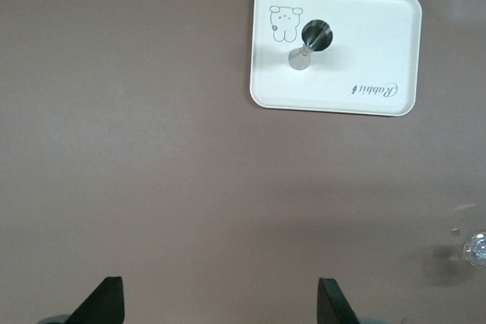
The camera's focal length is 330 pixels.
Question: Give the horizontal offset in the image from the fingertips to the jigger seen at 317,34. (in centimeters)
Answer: right by 12.1cm

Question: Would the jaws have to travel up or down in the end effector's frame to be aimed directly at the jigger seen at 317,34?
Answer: up

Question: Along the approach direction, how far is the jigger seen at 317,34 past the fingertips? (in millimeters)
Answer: 339mm

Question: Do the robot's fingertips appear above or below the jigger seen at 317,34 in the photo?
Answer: below

